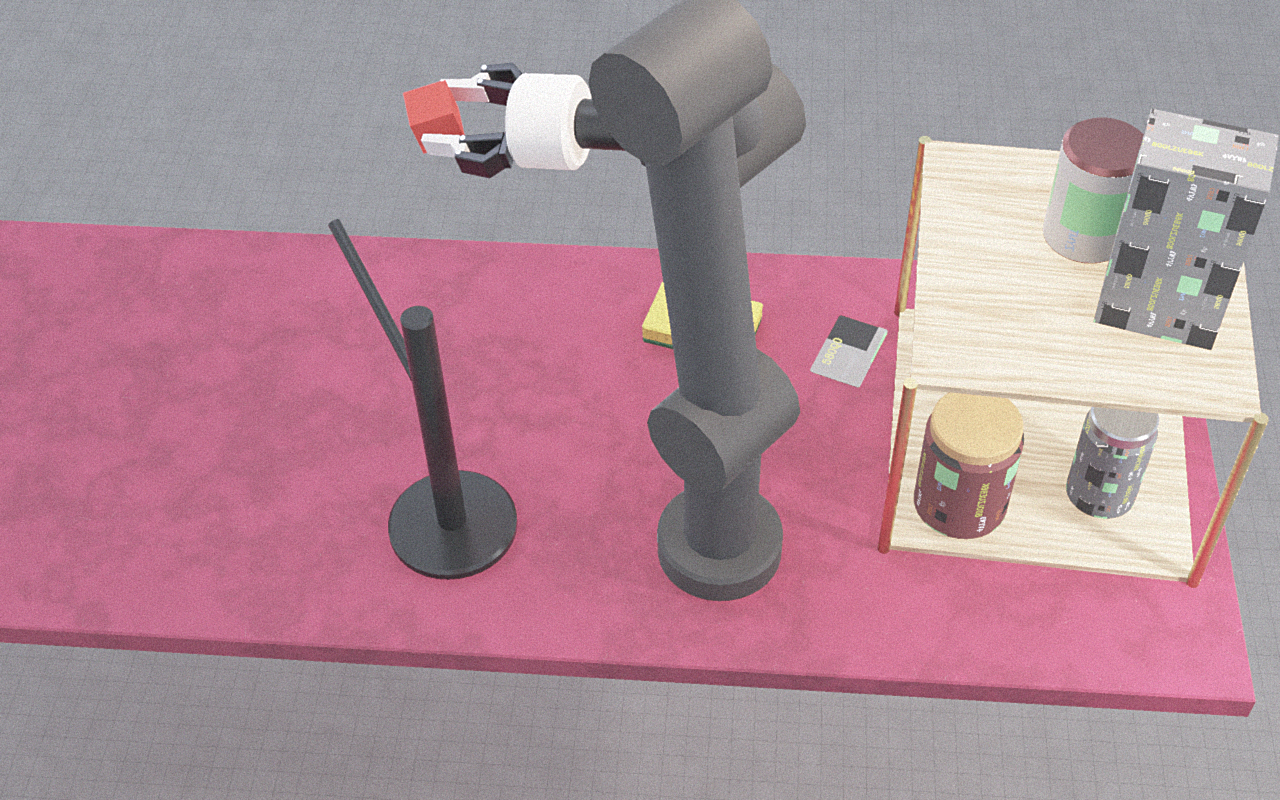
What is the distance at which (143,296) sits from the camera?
180.4cm

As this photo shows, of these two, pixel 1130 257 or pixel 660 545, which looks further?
pixel 660 545

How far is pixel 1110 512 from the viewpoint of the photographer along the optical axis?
157.2 centimetres

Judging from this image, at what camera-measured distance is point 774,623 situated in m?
1.528

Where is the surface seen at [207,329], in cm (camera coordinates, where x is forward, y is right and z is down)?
(177.2, -45.4, -7.4)

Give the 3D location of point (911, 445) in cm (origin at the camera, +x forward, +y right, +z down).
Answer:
(164.8, 26.5, 4.4)

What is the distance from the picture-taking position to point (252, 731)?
223.4 centimetres

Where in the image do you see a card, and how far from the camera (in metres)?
(849, 351), 1.736 metres

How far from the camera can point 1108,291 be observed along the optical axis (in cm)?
140.2

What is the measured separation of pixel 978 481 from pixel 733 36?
1.717 ft

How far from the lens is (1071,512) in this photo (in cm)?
159.3

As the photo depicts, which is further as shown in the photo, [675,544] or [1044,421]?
[1044,421]

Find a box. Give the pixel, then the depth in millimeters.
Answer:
[1186, 227], 1325 millimeters

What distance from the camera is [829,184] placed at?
9.486ft

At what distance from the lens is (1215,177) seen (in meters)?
1.284

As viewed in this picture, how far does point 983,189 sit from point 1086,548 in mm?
346

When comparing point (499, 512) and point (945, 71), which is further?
point (945, 71)

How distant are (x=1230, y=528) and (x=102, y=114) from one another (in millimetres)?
2043

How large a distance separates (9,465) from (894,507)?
2.827 feet
